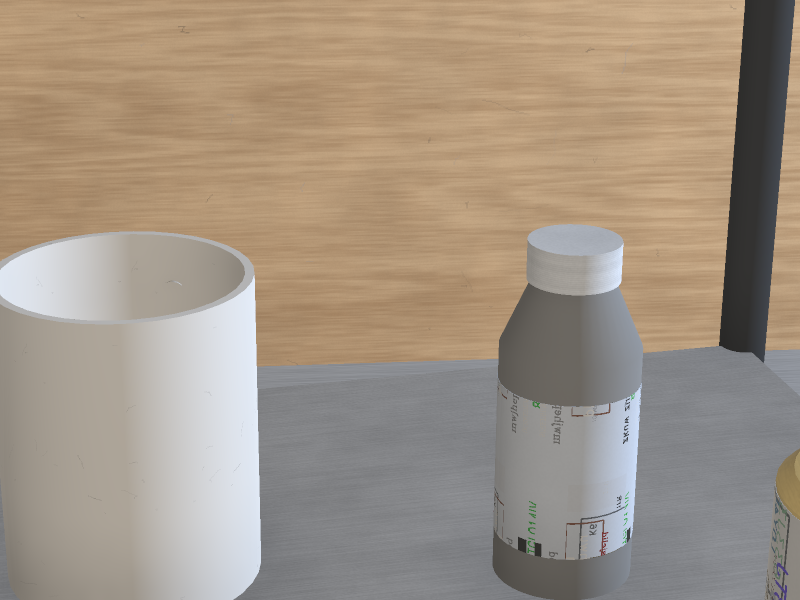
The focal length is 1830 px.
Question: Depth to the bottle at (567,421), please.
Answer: 57.2 cm, roughly.

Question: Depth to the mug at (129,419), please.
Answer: 55.1 cm, roughly.

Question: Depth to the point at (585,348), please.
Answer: 56.7 cm, roughly.

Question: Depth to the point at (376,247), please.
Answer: 112.1 cm, roughly.

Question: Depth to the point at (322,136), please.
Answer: 109.2 cm, roughly.

